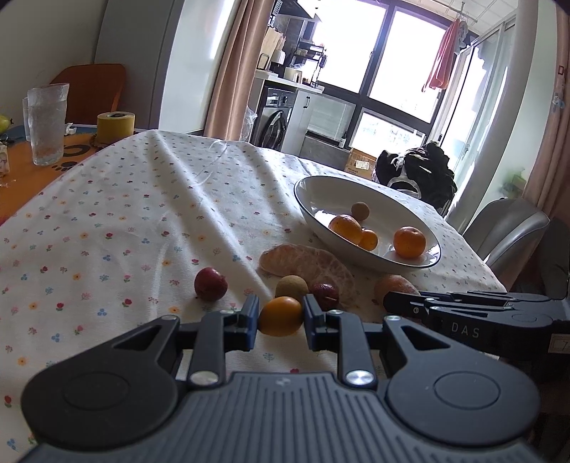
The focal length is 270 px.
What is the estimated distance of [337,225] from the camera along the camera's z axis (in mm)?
281

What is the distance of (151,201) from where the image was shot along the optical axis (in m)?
0.278

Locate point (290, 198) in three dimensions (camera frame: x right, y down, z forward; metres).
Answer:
(0.011, -0.056, 0.376)

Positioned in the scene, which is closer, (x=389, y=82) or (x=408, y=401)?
(x=408, y=401)

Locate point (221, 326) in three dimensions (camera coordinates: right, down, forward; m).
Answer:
(-0.022, 0.032, 0.090)

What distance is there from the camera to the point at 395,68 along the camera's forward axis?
7.091ft

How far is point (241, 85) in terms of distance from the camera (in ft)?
3.766

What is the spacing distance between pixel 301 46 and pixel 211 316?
10.157ft

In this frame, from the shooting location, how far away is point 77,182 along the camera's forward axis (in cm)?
25.7

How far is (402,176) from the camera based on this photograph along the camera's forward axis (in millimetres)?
1201

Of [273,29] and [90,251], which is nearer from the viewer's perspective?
[90,251]

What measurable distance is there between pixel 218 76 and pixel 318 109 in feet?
6.333

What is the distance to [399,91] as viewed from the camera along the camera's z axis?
226.7 cm

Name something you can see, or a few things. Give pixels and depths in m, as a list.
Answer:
- small orange [280, 317]: 0.126 m

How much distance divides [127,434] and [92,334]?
5.46 inches

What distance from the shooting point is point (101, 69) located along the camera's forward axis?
741 millimetres

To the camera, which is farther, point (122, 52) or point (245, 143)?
point (122, 52)

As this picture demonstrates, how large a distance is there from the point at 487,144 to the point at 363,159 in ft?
4.835
